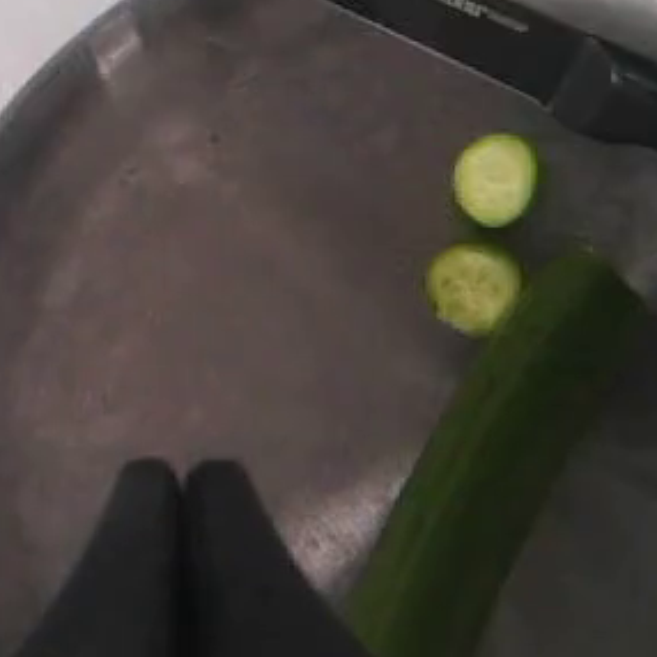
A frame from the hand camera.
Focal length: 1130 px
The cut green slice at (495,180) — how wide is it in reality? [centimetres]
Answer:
1.8 centimetres
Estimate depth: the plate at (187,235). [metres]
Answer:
0.272 metres
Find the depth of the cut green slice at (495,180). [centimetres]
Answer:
26.3 centimetres
